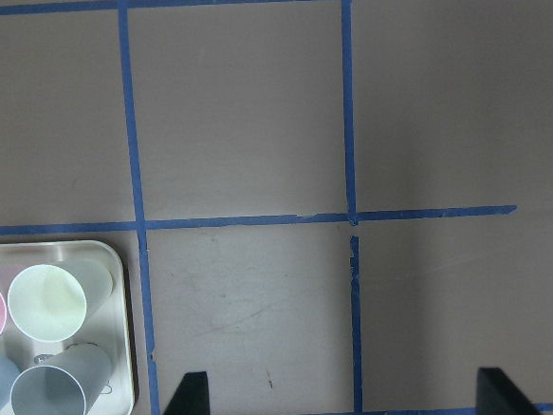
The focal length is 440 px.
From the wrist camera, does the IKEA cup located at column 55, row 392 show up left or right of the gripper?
left
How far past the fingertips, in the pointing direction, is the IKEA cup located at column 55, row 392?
288 mm
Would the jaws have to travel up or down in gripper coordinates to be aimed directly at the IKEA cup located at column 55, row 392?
down
